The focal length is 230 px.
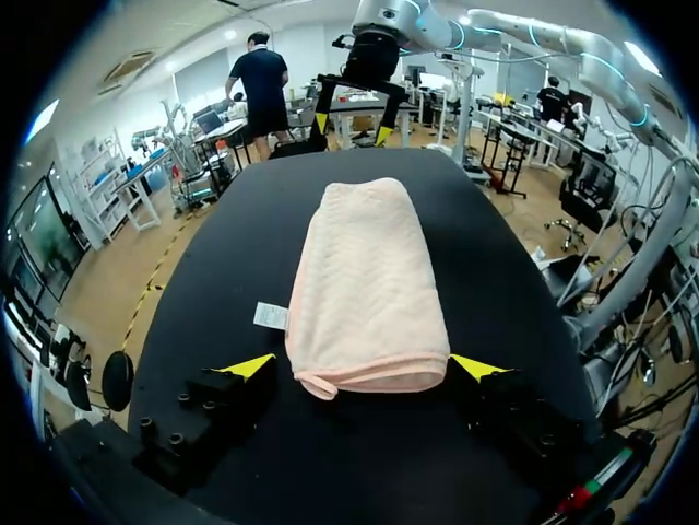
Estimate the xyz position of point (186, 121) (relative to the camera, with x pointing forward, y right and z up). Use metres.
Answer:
(1.695, -2.005, 1.733)

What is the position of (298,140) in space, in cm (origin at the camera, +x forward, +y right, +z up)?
(167.5, -50.1, 109.2)

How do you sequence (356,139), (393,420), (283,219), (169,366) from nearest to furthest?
1. (393,420)
2. (169,366)
3. (283,219)
4. (356,139)

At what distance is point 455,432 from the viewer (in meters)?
0.174

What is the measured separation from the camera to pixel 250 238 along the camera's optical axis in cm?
38.8

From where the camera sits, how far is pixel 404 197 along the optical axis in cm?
36.2

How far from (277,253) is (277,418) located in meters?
0.247

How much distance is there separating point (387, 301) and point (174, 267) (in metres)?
1.859

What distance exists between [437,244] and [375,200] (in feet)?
0.399

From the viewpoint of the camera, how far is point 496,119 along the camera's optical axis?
1.521m

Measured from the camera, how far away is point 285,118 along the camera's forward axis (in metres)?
1.641

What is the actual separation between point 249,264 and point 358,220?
0.613ft

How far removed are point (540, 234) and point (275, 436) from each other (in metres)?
2.010

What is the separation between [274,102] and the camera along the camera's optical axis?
1451 mm

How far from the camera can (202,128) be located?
4.588 ft

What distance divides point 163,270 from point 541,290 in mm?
2148

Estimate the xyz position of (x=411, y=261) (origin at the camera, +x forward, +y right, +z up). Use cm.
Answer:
(27.0, 6.3, 1.1)

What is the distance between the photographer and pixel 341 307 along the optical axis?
238 mm

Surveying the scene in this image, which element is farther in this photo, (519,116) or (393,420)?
(519,116)

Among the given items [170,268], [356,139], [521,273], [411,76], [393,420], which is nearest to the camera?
[393,420]

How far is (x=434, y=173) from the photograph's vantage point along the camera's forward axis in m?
0.533

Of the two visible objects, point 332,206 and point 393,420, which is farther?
point 332,206

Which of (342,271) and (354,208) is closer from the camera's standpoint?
(342,271)
